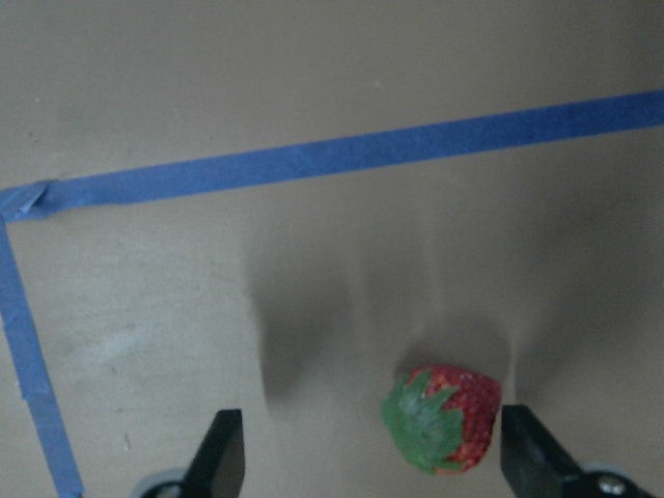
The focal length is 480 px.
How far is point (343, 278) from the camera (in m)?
0.15
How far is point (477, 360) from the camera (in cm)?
15.9
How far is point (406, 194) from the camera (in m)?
0.15
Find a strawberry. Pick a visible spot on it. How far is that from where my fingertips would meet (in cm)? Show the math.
Where the fingertips would meet: at (370, 423), depth ≈ 16.0 cm
Strawberry: at (439, 410), depth ≈ 13.4 cm
Ahead = object depth - fingertip depth = 13.4 - 16.0 = -2.6 cm
Right of the fingertips ≈ 1.7 cm
Down from the fingertips ≈ -1.3 cm
Straight-line distance = √(ahead² + right² + down²) = √((-2.6)² + 1.7² + (-1.3)²) = 3.4 cm
